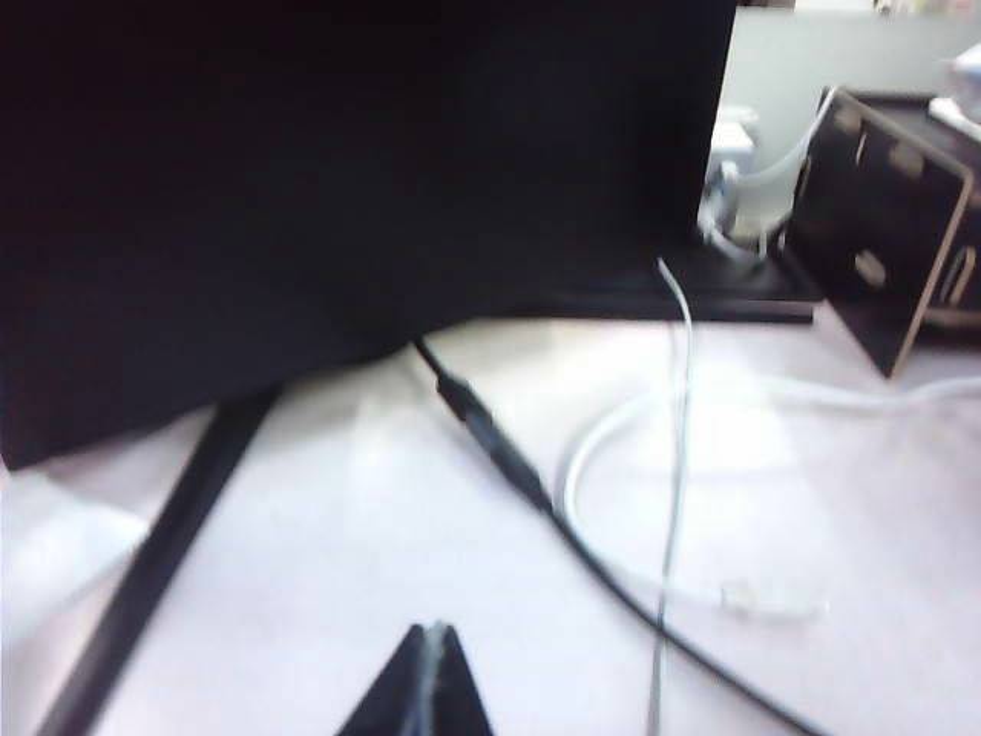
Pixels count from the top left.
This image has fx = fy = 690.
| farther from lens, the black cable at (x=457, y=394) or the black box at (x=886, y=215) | the black box |
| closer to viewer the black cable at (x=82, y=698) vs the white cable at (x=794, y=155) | the black cable |
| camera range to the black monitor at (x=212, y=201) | 25 cm |
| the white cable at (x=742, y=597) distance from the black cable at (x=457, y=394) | 16 cm |
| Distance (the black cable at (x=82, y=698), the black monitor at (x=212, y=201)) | 17 cm |
